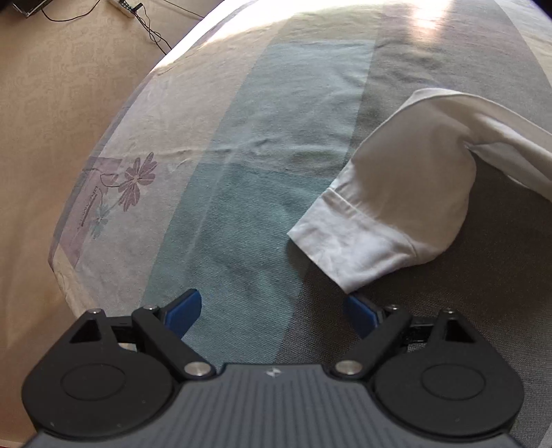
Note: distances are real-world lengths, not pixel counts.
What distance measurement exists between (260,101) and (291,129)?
7.6cm

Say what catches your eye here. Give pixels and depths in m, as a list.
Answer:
- bedsheet (258, 155): 0.249 m

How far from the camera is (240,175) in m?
0.250

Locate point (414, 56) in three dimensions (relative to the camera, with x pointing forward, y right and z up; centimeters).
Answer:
(21.2, 16.3, 20.2)

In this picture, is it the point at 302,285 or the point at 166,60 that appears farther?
the point at 166,60

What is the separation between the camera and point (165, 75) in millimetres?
511

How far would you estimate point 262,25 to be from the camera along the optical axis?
397mm

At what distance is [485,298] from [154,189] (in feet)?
1.222

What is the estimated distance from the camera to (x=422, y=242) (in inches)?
5.36

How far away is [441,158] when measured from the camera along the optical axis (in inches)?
4.75

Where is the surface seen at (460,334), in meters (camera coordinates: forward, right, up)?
(0.071, 0.069, -0.038)

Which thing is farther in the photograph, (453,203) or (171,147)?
(171,147)

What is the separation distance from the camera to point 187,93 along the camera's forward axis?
395mm

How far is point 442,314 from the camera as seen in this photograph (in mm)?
80

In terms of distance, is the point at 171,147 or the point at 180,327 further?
the point at 171,147

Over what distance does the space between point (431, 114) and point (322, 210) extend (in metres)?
0.094

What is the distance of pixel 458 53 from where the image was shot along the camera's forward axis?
0.186m

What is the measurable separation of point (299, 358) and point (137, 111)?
0.594m
